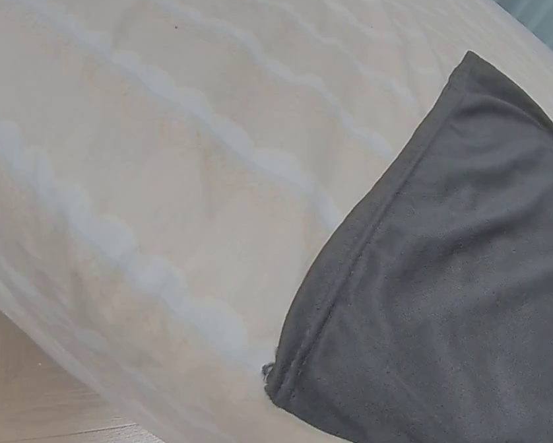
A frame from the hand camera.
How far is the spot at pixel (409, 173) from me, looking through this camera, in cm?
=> 19.8 cm.
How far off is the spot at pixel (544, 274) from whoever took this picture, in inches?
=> 7.2 in.
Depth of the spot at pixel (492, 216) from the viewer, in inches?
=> 7.6 in.
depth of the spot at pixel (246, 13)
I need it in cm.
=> 26.6 cm.
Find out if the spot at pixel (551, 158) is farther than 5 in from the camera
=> Yes.
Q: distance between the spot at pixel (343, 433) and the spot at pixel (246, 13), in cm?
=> 29.3 cm.
